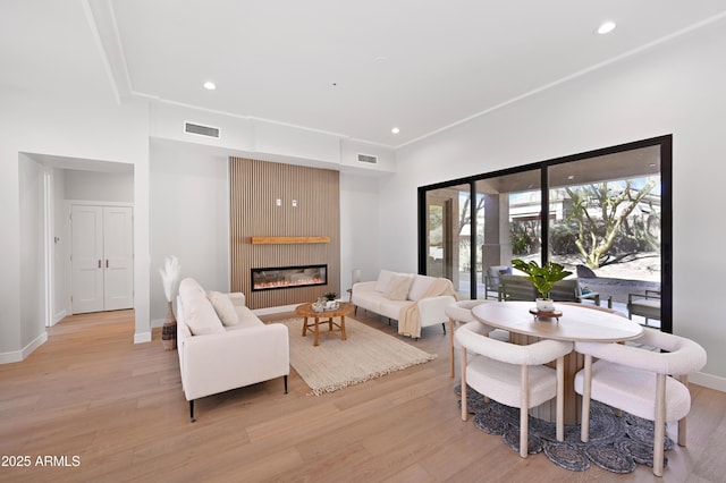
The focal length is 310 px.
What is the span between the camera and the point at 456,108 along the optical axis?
4.70 m

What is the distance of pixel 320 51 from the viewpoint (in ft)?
10.6

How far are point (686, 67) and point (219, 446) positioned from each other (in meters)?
5.29

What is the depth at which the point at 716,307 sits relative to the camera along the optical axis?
2.85m

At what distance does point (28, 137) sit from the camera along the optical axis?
3646mm

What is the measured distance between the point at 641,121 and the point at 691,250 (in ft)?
4.65

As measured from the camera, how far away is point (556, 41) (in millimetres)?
3076

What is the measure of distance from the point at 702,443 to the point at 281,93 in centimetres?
525

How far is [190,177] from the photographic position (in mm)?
5273

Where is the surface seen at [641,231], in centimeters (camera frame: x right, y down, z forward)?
(313, -11, 343)

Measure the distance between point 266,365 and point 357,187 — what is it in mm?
4947

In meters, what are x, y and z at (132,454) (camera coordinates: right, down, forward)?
(-1.55, 1.43, 2.05)

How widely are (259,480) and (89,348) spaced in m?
3.66

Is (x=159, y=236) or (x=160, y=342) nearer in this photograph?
(x=160, y=342)

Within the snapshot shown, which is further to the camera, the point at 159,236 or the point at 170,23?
the point at 159,236

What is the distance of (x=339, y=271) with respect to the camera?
669cm

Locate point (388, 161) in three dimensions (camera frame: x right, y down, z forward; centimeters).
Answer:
(56, -176, 673)

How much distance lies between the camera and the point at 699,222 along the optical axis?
293 cm

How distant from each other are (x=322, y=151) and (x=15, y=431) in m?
5.01

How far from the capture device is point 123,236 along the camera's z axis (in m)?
6.09

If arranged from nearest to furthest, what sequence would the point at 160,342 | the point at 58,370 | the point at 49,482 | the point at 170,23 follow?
1. the point at 49,482
2. the point at 170,23
3. the point at 58,370
4. the point at 160,342

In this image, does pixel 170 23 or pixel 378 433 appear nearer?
pixel 378 433

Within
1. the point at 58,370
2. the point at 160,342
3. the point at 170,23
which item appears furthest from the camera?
the point at 160,342
